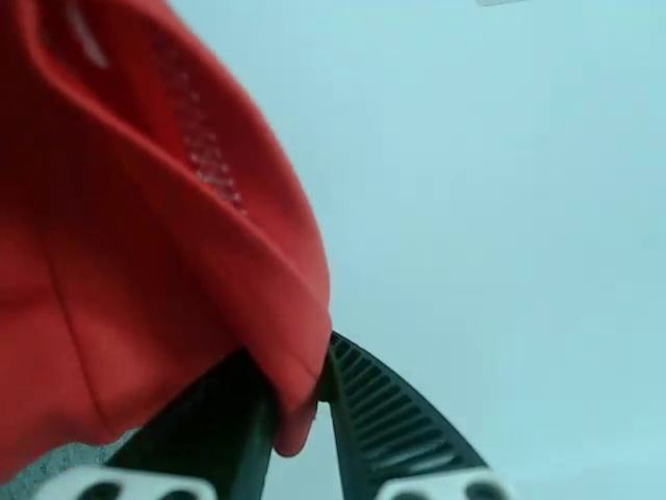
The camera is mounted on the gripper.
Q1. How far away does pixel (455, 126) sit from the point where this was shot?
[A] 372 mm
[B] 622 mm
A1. A

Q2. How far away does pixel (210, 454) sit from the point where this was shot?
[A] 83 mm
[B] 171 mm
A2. A

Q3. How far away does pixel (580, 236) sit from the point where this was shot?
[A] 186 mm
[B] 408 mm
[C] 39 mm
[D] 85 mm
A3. B

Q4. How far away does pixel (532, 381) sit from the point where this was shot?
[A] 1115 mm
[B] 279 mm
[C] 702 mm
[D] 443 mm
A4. D

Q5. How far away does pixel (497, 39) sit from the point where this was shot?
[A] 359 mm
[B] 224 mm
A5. A

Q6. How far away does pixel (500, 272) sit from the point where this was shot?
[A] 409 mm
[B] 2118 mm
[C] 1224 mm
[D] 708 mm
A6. A

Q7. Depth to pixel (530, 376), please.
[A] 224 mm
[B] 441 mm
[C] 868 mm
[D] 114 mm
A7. B

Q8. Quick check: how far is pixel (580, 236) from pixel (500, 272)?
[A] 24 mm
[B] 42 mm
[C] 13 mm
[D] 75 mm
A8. D

